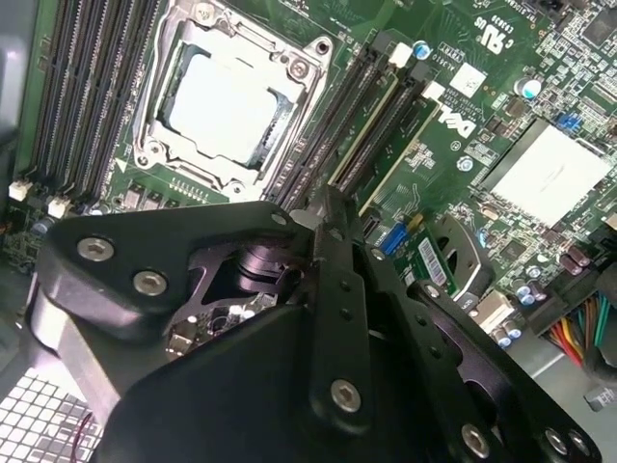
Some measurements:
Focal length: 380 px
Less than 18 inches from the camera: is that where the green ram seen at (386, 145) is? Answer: yes
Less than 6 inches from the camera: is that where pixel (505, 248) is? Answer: no
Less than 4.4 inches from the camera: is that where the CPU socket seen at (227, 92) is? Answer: no
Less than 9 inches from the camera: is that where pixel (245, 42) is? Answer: yes
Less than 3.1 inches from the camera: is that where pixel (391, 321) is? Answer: no
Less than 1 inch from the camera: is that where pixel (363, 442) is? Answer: no
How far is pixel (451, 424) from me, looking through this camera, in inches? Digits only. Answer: 2.6
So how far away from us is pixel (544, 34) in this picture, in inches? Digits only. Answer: 6.6
